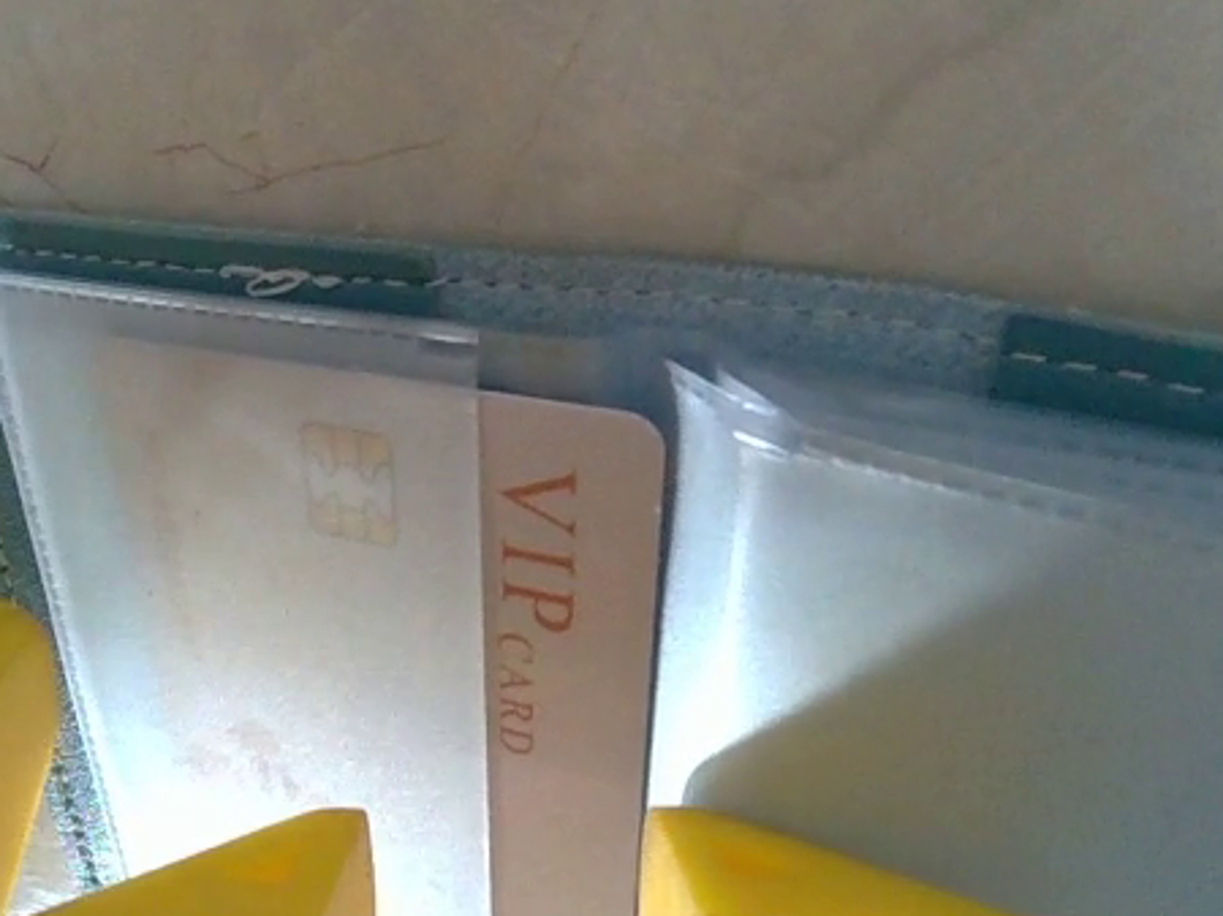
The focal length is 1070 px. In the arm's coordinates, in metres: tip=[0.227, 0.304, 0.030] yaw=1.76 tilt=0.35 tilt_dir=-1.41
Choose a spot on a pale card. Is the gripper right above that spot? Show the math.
Pale card: pixel (572, 702)
Where the gripper would land: (537, 790)
Error right in the image: about 0.003 m
Error up in the image: about 0.012 m
Image right, in the arm's axes = (cos(yaw), sin(yaw)) = (cos(1.76), sin(1.76)) = (-0.188, 0.982)
Image up, in the arm's axes = (-sin(yaw), cos(yaw)) = (-0.982, -0.188)
Move = error right * image right + error up * image up = 0.003 * (-0.188, 0.982) + 0.012 * (-0.982, -0.188) = (-0.012, 0.001) m
New position = tip + move = (0.227, 0.304) + (-0.012, 0.001) = (0.215, 0.305) m
Distance to move = sqrt((-0.012)^2 + 0.001^2) = 0.012 m
Lined up (within 0.02 m)? 0.012 < 0.02, so yes
